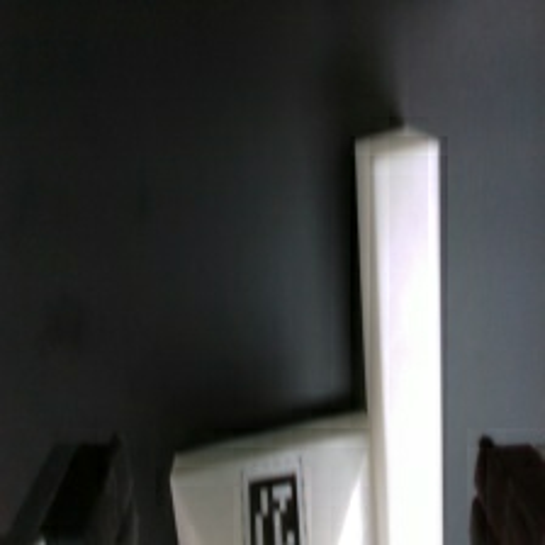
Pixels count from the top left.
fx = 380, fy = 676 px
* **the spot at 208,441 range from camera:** 17.1 cm
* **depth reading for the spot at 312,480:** 15.8 cm
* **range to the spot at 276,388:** 16.8 cm
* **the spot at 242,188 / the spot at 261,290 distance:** 2.5 cm
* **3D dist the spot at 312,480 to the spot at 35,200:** 12.8 cm
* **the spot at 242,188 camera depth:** 15.4 cm
